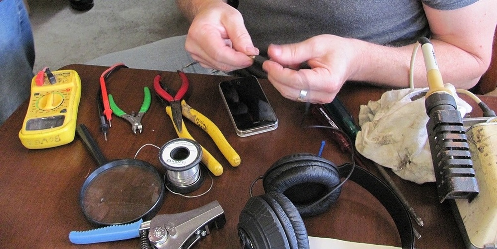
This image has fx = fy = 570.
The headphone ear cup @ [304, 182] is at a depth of 666 millimetres.
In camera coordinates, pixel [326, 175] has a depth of 663 millimetres.
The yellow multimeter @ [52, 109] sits 821 millimetres from the camera.
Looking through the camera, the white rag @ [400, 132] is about 733 millimetres away.
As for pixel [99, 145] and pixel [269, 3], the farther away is pixel [269, 3].
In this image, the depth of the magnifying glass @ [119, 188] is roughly 728 millimetres.
